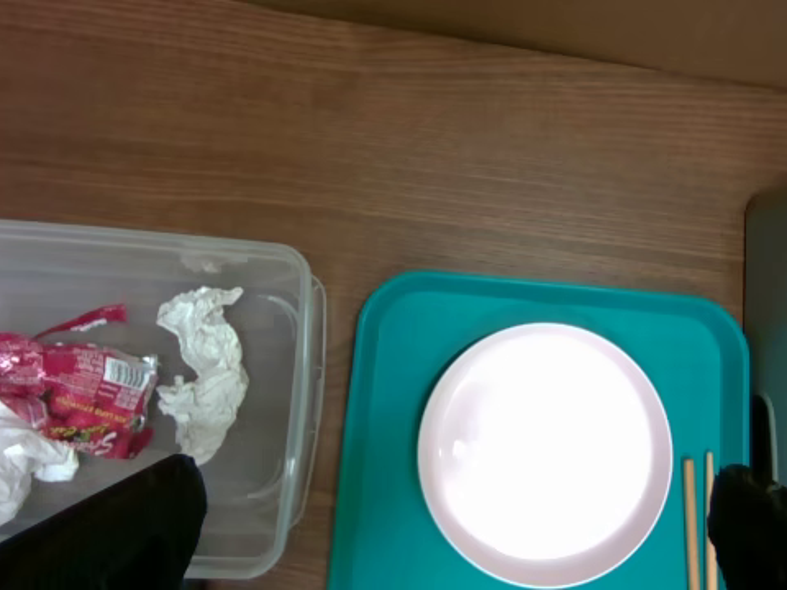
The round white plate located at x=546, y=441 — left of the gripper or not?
No
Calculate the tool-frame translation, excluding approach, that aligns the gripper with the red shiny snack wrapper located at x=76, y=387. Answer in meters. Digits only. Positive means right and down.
[-0.265, 0.146]
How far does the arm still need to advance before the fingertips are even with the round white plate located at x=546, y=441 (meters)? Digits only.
0.241
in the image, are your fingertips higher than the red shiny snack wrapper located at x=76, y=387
No
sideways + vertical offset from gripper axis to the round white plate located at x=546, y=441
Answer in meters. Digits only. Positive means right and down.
[0.066, 0.202]
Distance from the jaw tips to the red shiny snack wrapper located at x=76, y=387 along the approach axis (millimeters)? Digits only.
229
